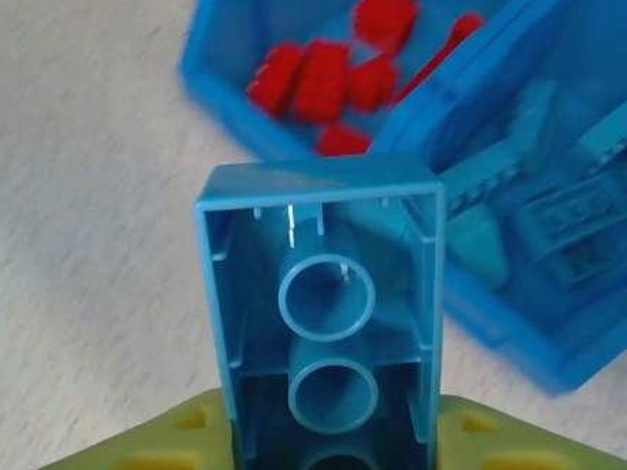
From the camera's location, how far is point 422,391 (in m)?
0.081

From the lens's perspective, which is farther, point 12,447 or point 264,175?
point 12,447

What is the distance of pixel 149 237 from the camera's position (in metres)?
0.378

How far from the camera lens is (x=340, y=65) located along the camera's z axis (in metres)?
0.408

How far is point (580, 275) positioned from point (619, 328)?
8.9 cm

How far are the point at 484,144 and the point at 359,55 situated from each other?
0.398 feet

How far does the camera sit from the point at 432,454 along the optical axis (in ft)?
0.253

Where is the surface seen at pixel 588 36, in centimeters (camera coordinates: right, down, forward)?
(19.7, -14.2, 38.8)

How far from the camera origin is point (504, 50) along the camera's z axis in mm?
309

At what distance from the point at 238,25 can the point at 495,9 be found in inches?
7.99

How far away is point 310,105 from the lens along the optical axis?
396 millimetres

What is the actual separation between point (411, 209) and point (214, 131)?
1.158 feet

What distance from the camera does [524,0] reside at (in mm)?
325

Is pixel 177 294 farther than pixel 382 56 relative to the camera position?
No

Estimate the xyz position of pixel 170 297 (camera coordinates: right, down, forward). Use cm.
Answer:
(-9.1, 4.0, 36.2)

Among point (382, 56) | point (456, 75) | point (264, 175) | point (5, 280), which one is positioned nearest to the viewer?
point (264, 175)

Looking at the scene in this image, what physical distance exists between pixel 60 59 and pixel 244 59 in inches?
5.97

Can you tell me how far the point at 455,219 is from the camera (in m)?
0.346

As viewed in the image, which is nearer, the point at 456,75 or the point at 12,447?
the point at 456,75

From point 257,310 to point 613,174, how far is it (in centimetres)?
39.3

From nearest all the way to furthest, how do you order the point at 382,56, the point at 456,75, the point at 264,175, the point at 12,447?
the point at 264,175, the point at 456,75, the point at 12,447, the point at 382,56

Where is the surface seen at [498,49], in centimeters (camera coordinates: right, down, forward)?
(10.4, -10.5, 30.9)

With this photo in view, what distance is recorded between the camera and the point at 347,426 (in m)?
0.078
